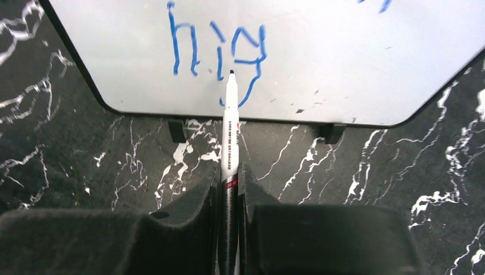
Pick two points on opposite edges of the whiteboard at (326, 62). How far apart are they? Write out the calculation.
True span ≈ 28.7 cm
Edges: (83, 62), (467, 62)
Apparent span = 467 - 83 = 384 px
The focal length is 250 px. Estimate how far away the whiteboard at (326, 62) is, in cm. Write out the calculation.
Depth = focal length * true span / apparent span = 250 * 28.7 / 384 = 18.7 cm
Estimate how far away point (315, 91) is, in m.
0.211
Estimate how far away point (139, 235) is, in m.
0.038
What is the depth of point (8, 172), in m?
0.245
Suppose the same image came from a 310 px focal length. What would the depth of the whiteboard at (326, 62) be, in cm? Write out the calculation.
Depth = focal length * true span / apparent span = 310 * 28.7 / 384 = 23.2 cm
